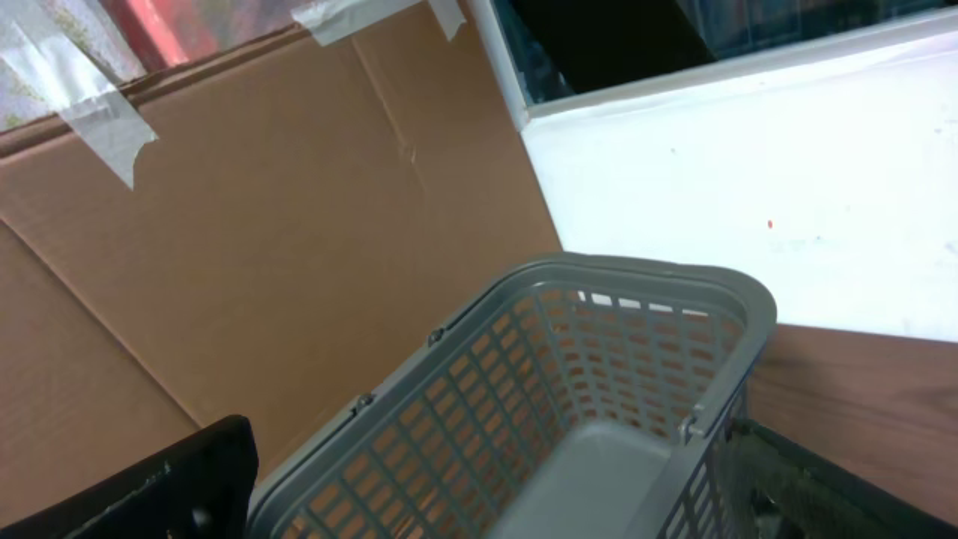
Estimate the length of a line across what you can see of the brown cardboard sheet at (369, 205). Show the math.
Real size ≈ 58.8 cm
Opposite edges: (107, 327), (517, 138)
Size in the image = √((517 - 107)² + (327 - 138)²) = 451 px
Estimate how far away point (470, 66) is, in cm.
71.3
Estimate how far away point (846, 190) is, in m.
0.566
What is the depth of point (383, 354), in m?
0.632
